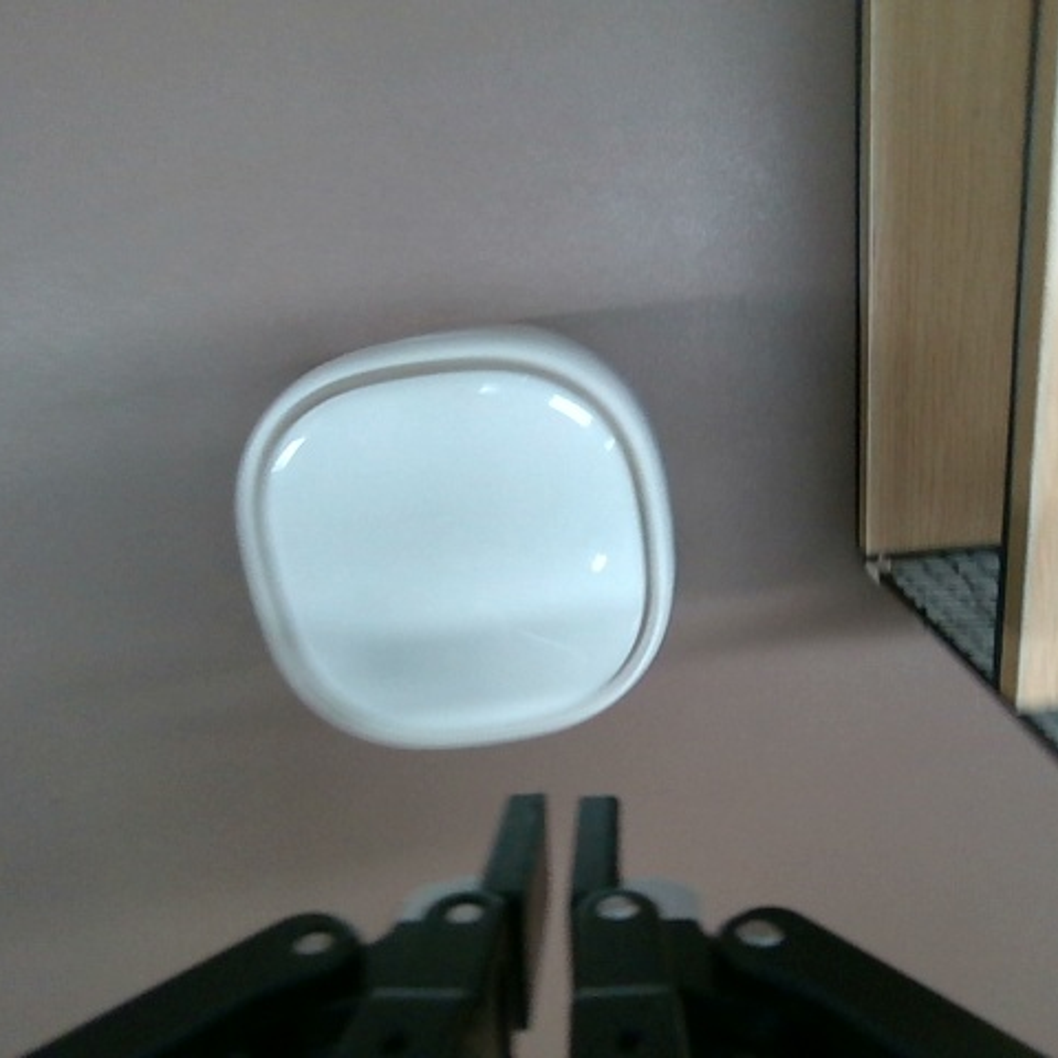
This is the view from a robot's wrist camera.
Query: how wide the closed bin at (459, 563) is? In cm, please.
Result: Just about 13.3 centimetres.
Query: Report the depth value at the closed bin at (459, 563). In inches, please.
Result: The depth is 10.5 inches.
